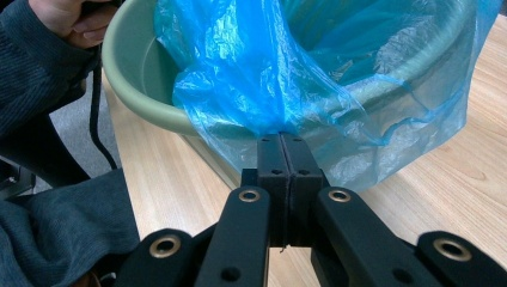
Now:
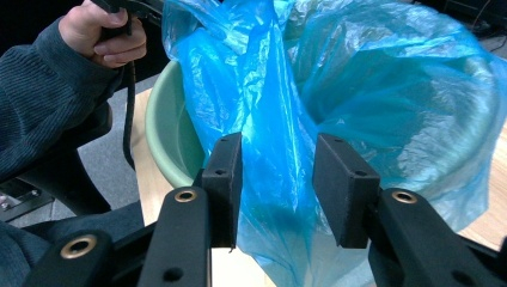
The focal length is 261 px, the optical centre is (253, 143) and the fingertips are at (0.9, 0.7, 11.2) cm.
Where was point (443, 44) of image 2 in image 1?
out of view
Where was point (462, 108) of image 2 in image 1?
[442, 8]
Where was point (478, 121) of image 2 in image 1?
[456, 23]
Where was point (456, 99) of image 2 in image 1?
[437, 0]
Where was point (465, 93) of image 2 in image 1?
out of view
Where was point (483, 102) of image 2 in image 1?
[463, 4]
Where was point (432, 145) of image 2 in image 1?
[408, 45]
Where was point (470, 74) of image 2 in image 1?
out of view
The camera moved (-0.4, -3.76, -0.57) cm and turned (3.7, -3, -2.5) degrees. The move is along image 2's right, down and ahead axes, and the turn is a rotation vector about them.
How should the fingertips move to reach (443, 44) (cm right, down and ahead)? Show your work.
In image 1: out of view, so can't triangulate
Estimated depth ≈ 16.7 cm
Right of the camera ≈ 12.3 cm
Down from the camera ≈ -6.4 cm
From the fingertips = (right, down, depth) - fingertips = (12.3, -6.4, 16.7) - (0.9, 0.7, 11.2) = (11.4, -7.1, 5.5) cm
Would the fingertips close on that exact spot? no
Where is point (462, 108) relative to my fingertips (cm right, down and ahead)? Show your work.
In image 1: (442, 8)
Lens distortion: small
With the camera's turn undone = (442, 8) rotated by (-3.7, 3, 2.5) degrees = (463, 32)
Parallax in y = 32 - 108 = -76 px
Pixels from centre = 32 - 143 = -111 px
Depth = (focal length · move down - pixels from centre · move ahead) / parallax = (261 · (-3.76) - (-111) · (-0.57)) / (-76) = (-981.36 - 63.27) / (-76) = -1044.63 / (-76) = 13.7 cm
Right of the camera = (x - centre x) · depth / focal length = (462 - 253) · 13.7 / 261 = 11.0 cm
Down from the camera = (y - centre y) · depth / focal length = (108 - 143) · 13.7 / 261 = -1.8 cm
From the fingertips = (right, down, depth) - fingertips = (11.0, -1.8, 13.7) - (0.9, 0.7, 11.2) = (10.1, -2.5, 2.5) cm
Would the fingertips close on that exact spot? no
